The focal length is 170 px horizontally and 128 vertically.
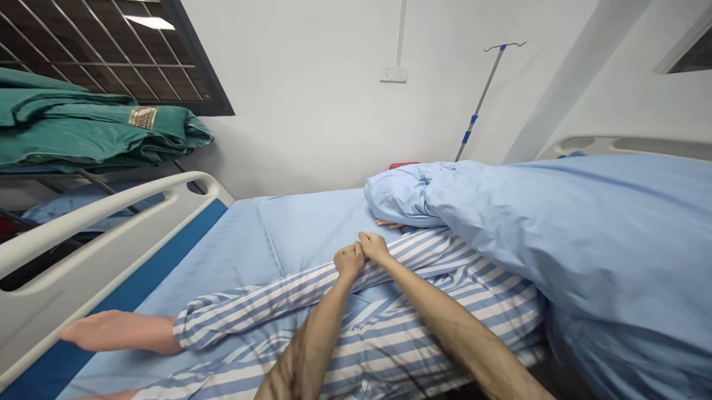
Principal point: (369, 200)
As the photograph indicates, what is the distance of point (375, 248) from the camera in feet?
1.339

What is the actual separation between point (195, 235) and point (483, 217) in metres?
0.922

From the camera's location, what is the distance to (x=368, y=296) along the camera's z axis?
45.4 centimetres

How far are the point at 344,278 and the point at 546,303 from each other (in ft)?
1.407

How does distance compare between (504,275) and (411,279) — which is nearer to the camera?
(411,279)

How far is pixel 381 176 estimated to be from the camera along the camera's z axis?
2.195ft

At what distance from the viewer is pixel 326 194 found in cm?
97.0

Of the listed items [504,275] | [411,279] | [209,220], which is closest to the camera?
[411,279]

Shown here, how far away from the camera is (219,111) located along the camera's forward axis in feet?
3.274

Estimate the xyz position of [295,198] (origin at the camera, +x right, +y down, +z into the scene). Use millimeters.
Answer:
(-388, -15, 913)

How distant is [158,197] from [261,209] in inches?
12.44

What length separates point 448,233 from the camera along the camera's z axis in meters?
0.539

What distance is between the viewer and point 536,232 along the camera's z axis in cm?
29.9

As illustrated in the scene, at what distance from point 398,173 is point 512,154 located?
107.1 centimetres

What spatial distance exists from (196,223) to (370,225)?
65.2cm

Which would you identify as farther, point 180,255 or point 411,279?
point 180,255

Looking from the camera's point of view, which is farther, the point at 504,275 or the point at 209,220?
the point at 209,220

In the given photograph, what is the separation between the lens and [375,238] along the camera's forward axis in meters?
0.431

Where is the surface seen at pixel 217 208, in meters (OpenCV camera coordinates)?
(-0.679, 0.045, 0.774)

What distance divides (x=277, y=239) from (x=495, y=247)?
0.667 m

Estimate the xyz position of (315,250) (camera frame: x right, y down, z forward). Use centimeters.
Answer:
(-18.8, 22.9, 60.2)

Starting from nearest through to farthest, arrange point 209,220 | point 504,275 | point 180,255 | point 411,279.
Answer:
1. point 411,279
2. point 504,275
3. point 180,255
4. point 209,220

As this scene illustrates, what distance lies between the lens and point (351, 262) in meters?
0.409
